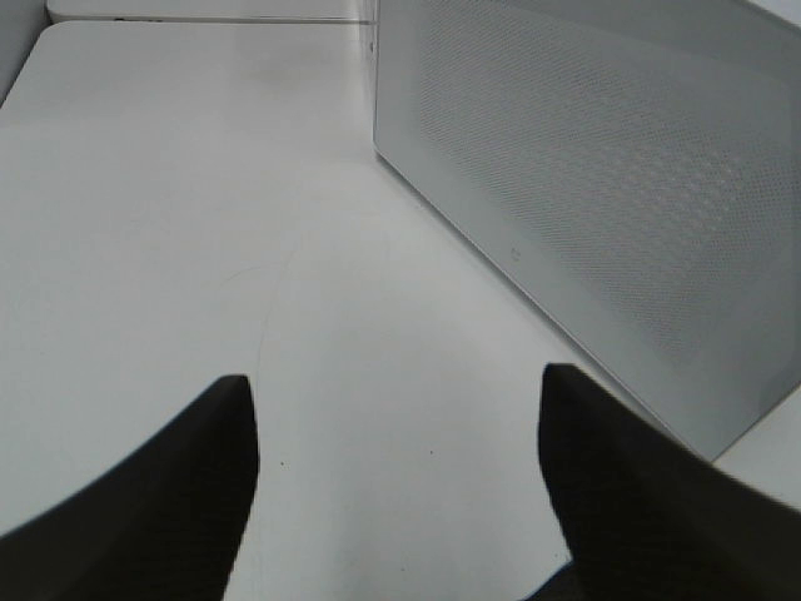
**Along the approach direction, how far is the white microwave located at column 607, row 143 past the fingertips?**
~0.199 metres

**In this wrist-cam shot, is the white microwave on the left or the right side of the fingers?**
right

**Up or down relative to the camera picture to get the arm pointing at the white microwave?**
up

